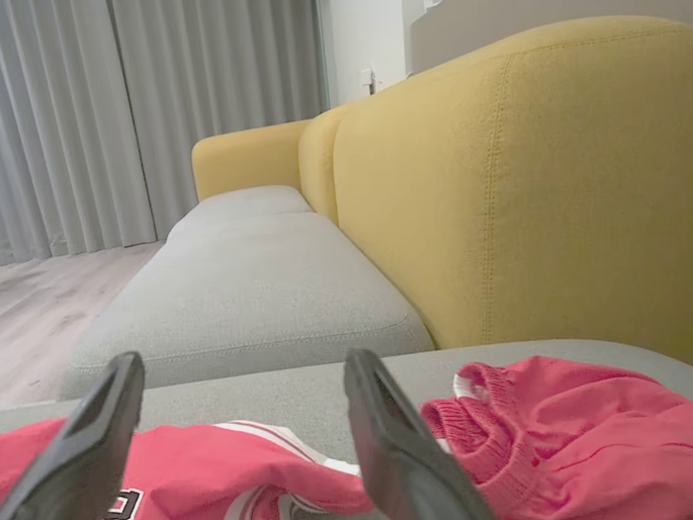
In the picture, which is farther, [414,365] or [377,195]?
[377,195]

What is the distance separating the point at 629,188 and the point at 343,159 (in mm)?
955

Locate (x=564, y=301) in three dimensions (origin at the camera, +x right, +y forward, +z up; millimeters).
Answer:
(253, 653, -53)

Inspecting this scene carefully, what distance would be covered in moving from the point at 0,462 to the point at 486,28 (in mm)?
1335

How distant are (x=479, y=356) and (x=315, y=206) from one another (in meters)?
1.586

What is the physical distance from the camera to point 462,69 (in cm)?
73.1

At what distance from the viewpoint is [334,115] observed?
185.6cm

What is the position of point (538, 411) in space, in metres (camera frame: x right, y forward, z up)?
(0.117, 0.327, -0.094)

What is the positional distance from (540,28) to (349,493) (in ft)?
1.995

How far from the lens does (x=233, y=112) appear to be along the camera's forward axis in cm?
375.4

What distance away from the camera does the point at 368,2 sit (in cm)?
231.8

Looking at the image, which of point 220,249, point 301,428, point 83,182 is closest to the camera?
point 301,428

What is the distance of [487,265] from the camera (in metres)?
0.658

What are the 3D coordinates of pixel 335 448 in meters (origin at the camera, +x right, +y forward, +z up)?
(-0.007, 0.347, -0.134)

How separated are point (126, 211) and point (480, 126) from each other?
3591 millimetres

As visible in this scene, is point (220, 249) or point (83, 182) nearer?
point (220, 249)

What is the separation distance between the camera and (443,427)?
31.8cm

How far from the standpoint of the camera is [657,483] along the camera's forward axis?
24.6 cm

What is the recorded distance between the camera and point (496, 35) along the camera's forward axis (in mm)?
1265

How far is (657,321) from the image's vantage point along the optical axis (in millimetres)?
677

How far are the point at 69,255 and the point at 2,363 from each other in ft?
7.797

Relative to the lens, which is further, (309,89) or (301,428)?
(309,89)

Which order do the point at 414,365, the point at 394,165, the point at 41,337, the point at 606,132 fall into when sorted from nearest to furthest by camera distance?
the point at 414,365
the point at 606,132
the point at 394,165
the point at 41,337
